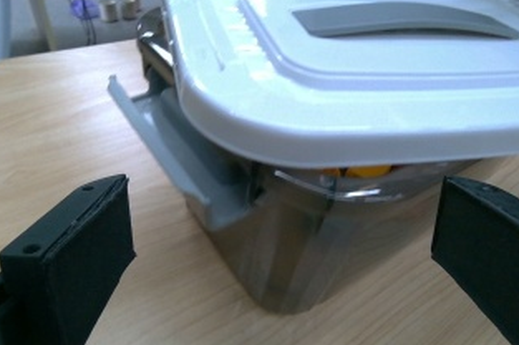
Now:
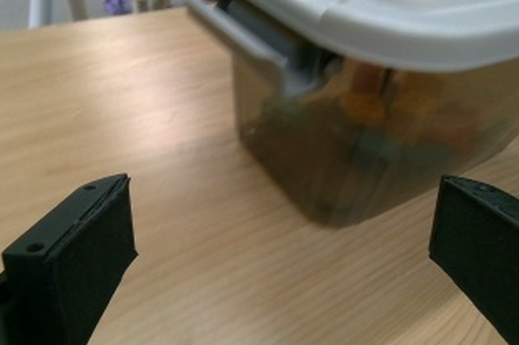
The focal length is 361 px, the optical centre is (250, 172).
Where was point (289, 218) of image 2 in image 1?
[235, 302]
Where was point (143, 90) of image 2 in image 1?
[89, 144]
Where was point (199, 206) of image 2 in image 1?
[140, 291]
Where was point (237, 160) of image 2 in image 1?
[185, 230]
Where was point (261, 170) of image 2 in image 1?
[209, 242]
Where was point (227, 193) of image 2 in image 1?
[171, 273]
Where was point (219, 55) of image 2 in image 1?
hidden
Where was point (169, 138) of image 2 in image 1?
hidden
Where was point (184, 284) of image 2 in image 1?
out of view
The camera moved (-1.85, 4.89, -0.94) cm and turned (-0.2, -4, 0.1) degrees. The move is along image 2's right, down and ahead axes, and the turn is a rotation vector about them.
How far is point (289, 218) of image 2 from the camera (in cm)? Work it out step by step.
Same point in image 1: (235, 302)
Lens distortion: small
Corrected for the turn = (235, 302) rotated by (0.2, 4, -0.1) degrees = (260, 301)
Parallax in y = 301 - 218 = 83 px
Pixels from centre = 301 - 172 = 129 px
Depth = (focal length × move down - pixels from centre × move ahead) / parallax = (361 × 4.89 - 129 × (-0.94)) / 83 = (1765.29 - (-121.26)) / 83 = 1886.55 / 83 = 22.7 cm
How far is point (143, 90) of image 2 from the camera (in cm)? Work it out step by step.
Same point in image 1: (89, 144)
Lens distortion: small
Corrected for the turn = (89, 144) rotated by (0.2, 4, -0.1) degrees = (118, 144)
Parallax in y = 144 - 90 = 54 px
Pixels from centre = 144 - 172 = -28 px
Depth = (focal length × move down - pixels from centre × move ahead) / parallax = (361 × 4.89 - (-28) × (-0.94)) / 54 = (1765.29 - 26.32) / 54 = 1738.97 / 54 = 32.2 cm
